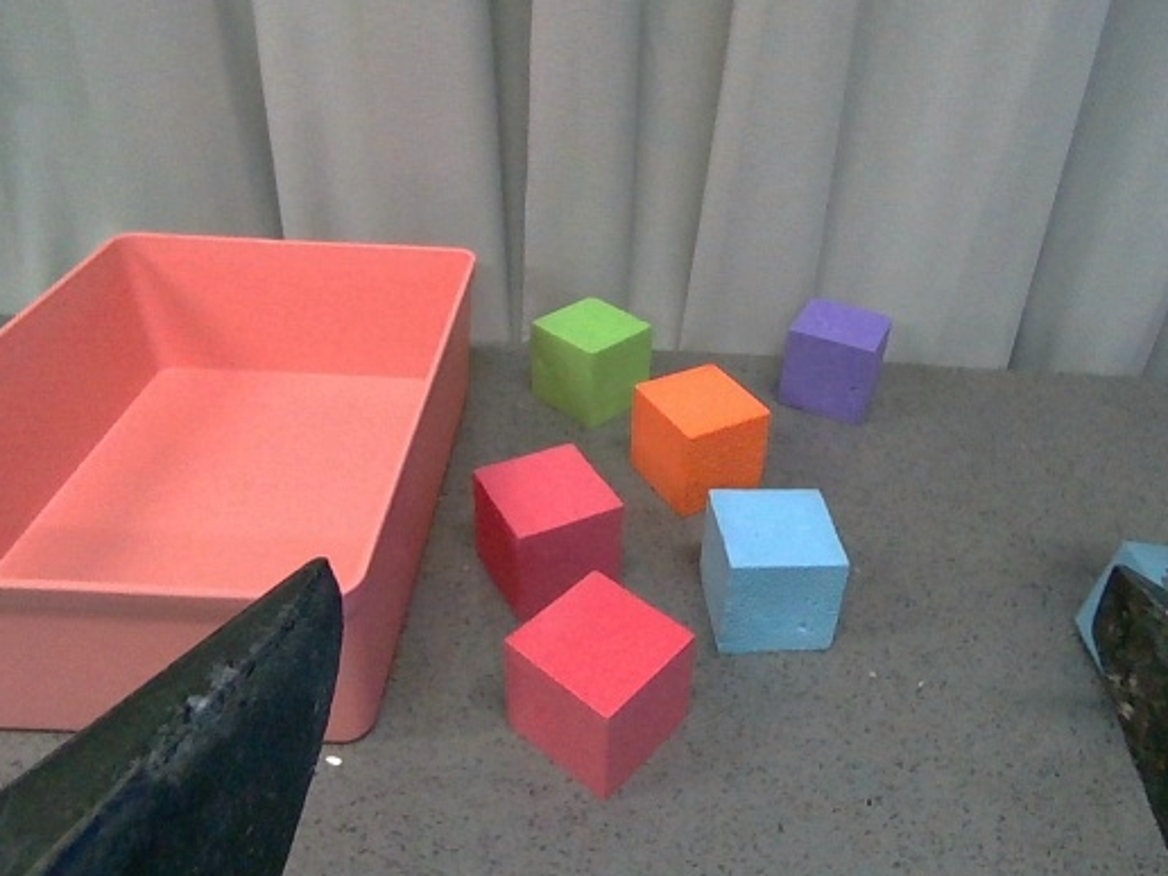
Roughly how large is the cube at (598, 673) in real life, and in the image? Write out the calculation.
Actual span ~ 7.9 cm
Edge pixels: (539, 746), (653, 608)
Span in the image = sqrt((653 - 539)**2 + (746 - 608)**2) = 179 px
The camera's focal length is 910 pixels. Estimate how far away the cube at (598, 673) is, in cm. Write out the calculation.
Distance = focal length * actual span / span in the image = 910 * 7.9 / 179 = 40.2 cm
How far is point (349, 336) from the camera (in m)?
0.643
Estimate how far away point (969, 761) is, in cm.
41.5
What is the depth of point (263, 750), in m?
0.081
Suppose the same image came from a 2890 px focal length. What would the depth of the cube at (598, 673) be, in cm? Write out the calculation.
Distance = focal length * actual span / span in the image = 2890 * 7.9 / 179 = 127.5 cm
